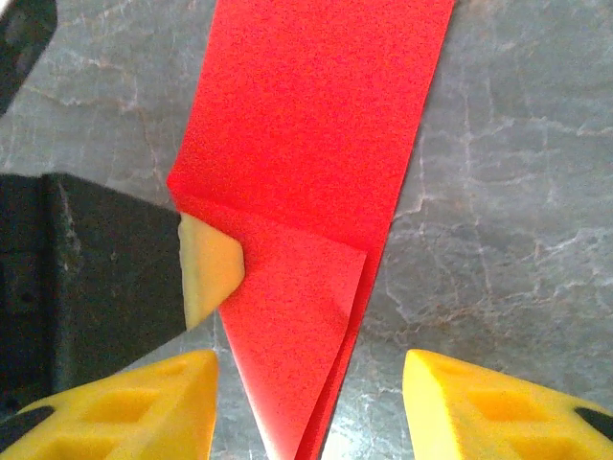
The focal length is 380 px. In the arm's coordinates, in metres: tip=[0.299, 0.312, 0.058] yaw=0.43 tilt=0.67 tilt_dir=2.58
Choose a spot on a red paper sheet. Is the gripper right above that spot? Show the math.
Red paper sheet: at (311, 91)
Going straight down, the gripper lands at: (356, 338)
Gap right in the image ≈ -0.017 m
Gap up in the image ≈ 0.090 m
Image right, in the arm's axes = (cos(yaw), sin(yaw)) = (cos(0.43), sin(0.43)) = (0.909, 0.417)
Image up, in the arm's axes = (-sin(yaw), cos(yaw)) = (-0.417, 0.909)
Move = gap right × image right + gap up × image up = -0.017 × (0.909, 0.417) + 0.090 × (-0.417, 0.909) = (-0.053, 0.075) m
New position = tip + move = (0.299, 0.312) + (-0.053, 0.075) = (0.246, 0.387) m
Distance to move = √((-0.053)² + 0.075²) = 0.092 m
Lined up (within 0.02 m)? 0.092 ≥ 0.02, so no
